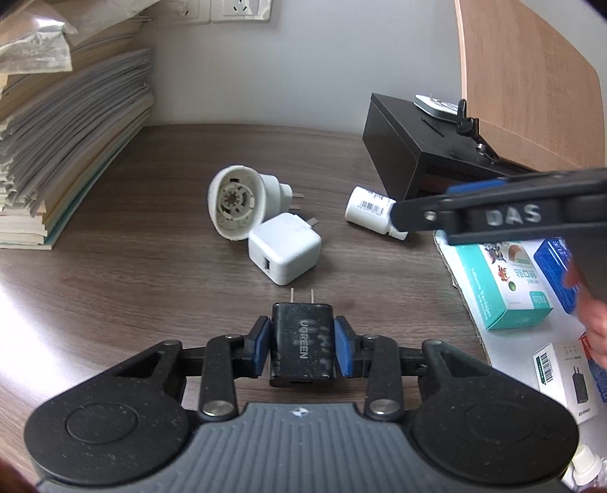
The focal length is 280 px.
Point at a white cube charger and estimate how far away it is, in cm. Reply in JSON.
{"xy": [283, 245], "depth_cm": 19.0}
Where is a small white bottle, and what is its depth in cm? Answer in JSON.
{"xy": [367, 209], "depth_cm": 23.3}
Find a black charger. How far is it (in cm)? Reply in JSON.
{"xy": [302, 341], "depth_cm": 14.0}
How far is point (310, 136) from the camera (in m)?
0.382
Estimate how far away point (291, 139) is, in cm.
36.7
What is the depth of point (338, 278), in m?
0.212
